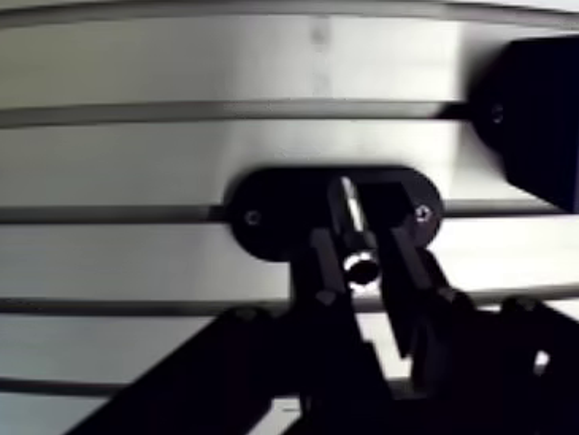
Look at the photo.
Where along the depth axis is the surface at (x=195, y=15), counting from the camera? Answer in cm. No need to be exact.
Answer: 28
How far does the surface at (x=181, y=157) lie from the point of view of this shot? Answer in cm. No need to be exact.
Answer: 29
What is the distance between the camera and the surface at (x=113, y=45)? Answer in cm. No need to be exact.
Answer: 27
